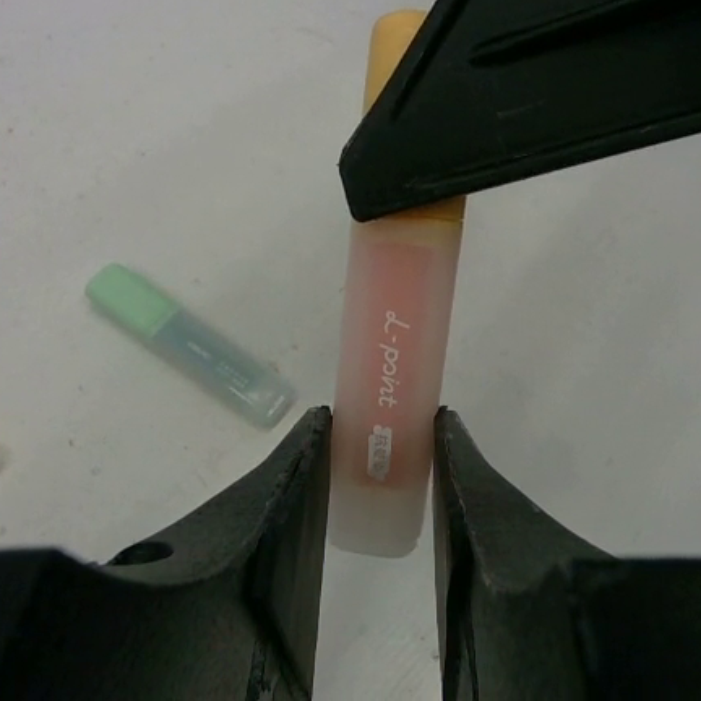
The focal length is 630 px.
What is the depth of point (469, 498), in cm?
9.3
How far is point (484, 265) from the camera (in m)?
0.387
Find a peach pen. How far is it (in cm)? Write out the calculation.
Pixel: (404, 255)
Edges: (338, 368), (441, 379)
Apparent size = sqrt((441 - 338)^2 + (379 - 368)^2) = 104 px
True size ≈ 2.2 cm
Depth = focal length * true size / apparent size = 630 * 2.2 / 104 = 13.3 cm
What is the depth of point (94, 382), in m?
0.311
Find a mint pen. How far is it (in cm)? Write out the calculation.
Pixel: (239, 377)
Edges: (97, 273), (284, 413)
Apparent size = sqrt((284 - 97)^2 + (413 - 273)^2) = 234 px
True size ≈ 11.9 cm
Depth = focal length * true size / apparent size = 630 * 11.9 / 234 = 32.0 cm
